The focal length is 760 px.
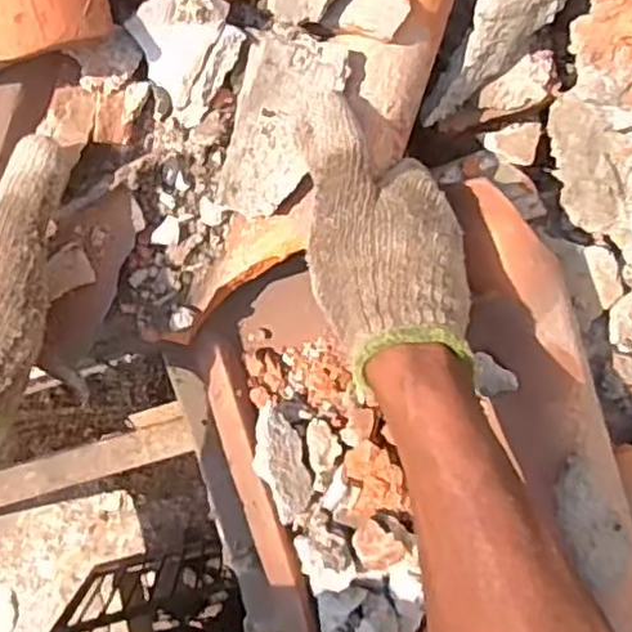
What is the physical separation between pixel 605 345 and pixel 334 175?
0.27 meters

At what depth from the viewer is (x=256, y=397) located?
464 mm

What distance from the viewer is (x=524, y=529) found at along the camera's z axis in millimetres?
327

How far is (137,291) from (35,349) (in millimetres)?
88

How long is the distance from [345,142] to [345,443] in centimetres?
19.6

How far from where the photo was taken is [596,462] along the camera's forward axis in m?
0.48

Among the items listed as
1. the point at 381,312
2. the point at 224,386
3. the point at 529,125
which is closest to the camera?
the point at 381,312

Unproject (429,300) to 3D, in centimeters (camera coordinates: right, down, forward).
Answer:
(5.0, -0.9, 35.8)

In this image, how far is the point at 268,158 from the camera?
376 mm

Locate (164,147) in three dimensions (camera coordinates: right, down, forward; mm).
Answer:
(-85, -95, 405)

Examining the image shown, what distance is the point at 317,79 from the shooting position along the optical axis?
1.210 ft

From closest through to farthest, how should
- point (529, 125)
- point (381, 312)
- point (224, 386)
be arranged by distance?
point (381, 312) → point (224, 386) → point (529, 125)

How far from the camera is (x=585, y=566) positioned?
0.47 metres

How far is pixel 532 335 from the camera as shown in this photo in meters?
0.45

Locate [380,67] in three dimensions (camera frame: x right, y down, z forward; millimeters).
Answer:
(33, -131, 387)

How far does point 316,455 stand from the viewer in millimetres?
467

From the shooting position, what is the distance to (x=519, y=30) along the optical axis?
1.444 feet

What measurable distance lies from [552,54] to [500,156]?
7.3 cm

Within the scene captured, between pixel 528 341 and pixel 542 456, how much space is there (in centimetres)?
6.6

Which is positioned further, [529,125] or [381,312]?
[529,125]

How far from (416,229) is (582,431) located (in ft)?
0.58
